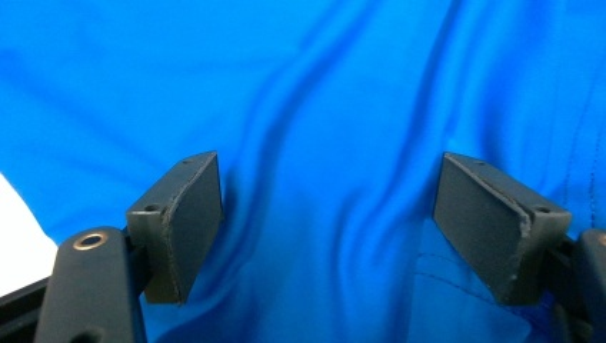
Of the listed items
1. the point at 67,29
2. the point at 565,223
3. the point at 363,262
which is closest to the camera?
the point at 565,223

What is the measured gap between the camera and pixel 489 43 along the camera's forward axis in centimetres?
11.4

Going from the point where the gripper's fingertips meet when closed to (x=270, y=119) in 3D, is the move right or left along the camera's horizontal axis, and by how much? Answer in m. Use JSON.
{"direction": "left", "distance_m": 0.022}

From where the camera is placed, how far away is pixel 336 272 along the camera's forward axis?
4.03 inches

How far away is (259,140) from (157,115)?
0.044 metres

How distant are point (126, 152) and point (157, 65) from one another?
3.9 cm

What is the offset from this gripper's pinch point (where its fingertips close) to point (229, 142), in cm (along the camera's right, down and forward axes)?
(-3.8, -1.7, 0.4)

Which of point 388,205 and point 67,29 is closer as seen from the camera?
point 388,205

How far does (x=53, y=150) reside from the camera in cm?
11.8

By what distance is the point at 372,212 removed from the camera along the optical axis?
10.4cm

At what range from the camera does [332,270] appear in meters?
0.102

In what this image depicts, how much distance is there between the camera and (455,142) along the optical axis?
0.356 ft

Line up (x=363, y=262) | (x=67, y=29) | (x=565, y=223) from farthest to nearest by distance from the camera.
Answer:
1. (x=67, y=29)
2. (x=363, y=262)
3. (x=565, y=223)

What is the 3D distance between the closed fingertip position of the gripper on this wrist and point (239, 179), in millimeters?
34

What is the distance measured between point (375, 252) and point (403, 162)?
0.106 feet

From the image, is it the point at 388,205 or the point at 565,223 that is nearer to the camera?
the point at 565,223

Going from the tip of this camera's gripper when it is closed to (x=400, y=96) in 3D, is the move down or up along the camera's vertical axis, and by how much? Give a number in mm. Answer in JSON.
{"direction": "up", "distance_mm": 34}

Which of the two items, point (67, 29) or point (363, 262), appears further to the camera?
point (67, 29)

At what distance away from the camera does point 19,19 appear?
0.483ft

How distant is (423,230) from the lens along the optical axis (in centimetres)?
10.4

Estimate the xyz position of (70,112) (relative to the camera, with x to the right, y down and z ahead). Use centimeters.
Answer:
(-9.2, -2.3, 12.2)

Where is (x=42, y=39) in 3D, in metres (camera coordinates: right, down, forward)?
(-0.111, -0.056, 0.131)

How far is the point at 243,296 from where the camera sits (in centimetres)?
10.2

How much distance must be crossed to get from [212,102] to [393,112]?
0.229 ft

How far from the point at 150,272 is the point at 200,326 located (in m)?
0.048

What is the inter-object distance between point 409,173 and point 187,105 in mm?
88

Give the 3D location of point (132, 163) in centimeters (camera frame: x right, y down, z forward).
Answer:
(-6.4, -0.3, 11.6)
